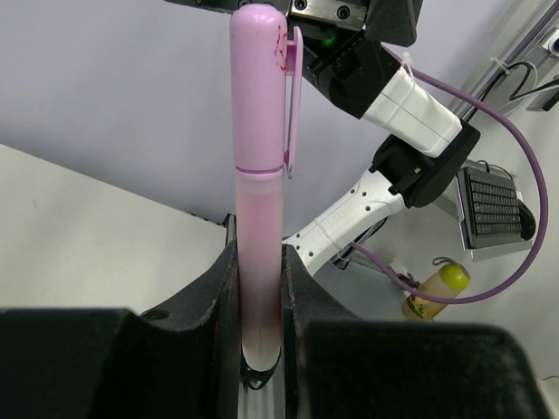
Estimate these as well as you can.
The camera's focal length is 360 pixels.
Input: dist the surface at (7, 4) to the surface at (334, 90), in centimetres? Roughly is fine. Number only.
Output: 60
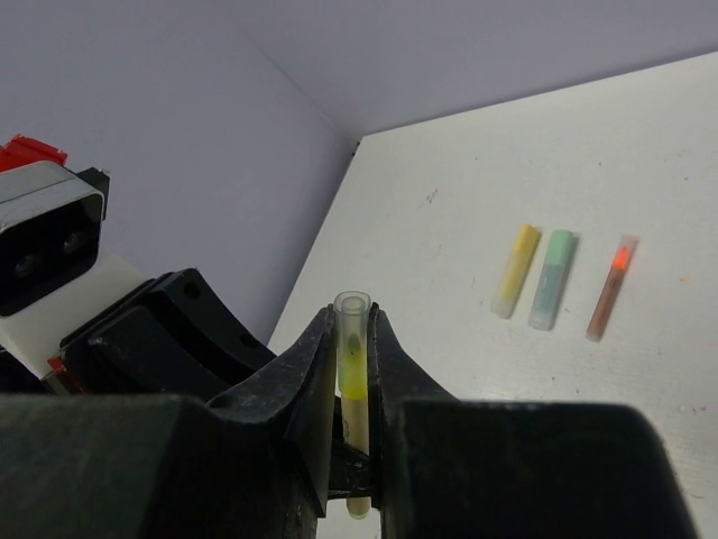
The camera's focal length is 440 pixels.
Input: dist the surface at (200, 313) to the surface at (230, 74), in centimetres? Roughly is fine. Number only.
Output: 71
